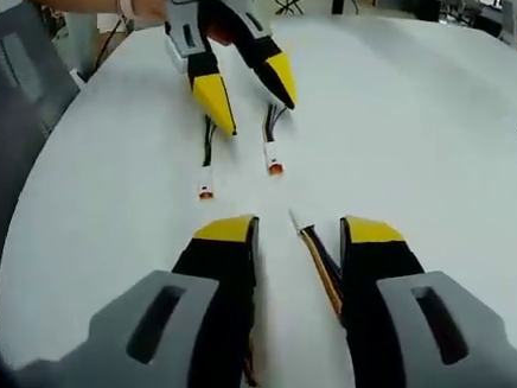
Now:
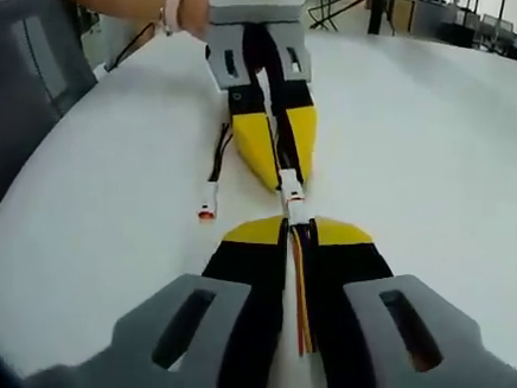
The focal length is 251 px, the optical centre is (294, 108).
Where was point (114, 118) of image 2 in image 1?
[104, 120]
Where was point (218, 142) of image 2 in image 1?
[206, 133]
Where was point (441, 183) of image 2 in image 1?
[407, 148]
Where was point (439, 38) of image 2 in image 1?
[405, 11]
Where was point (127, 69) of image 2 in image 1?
[106, 72]
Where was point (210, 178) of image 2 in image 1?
[204, 163]
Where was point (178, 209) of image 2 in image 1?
[180, 194]
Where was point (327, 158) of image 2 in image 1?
[303, 134]
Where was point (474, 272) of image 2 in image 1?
[444, 223]
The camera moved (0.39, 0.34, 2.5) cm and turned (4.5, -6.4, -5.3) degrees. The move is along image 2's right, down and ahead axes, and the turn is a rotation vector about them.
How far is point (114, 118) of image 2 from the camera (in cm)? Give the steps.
Match in image 1: (104, 120)
Lens distortion: too large to triangulate
Depth by eye ≈ 21.2 cm
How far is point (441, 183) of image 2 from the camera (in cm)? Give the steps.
Match in image 1: (407, 148)
Lens distortion: too large to triangulate
Depth by eye ≈ 16.8 cm
